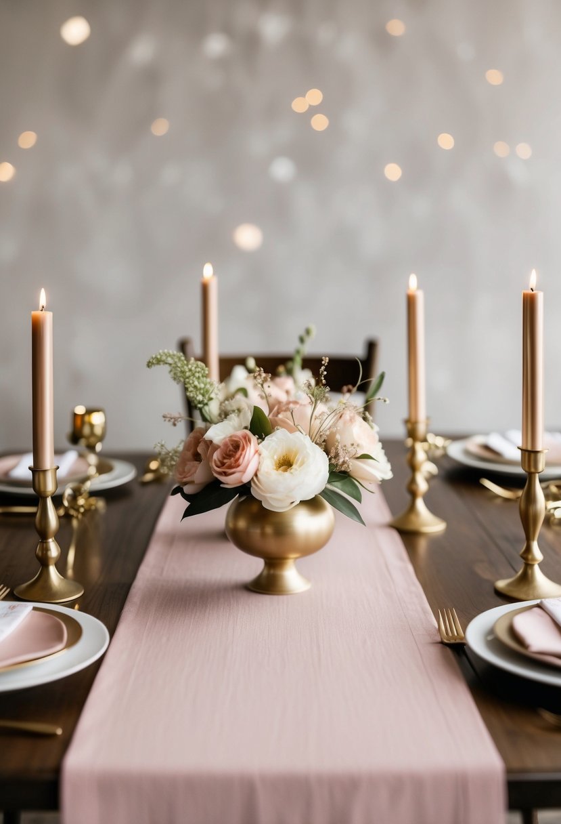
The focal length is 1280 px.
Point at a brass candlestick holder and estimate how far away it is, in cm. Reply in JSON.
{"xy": [47, 549], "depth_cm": 151.6}
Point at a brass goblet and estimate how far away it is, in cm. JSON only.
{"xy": [88, 434], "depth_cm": 201.8}
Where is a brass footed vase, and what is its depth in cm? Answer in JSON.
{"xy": [279, 540], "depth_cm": 148.1}
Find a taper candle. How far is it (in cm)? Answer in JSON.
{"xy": [533, 366], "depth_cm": 148.9}
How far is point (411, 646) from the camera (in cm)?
138.1
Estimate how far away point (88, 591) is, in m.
1.539
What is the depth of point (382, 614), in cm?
146.4
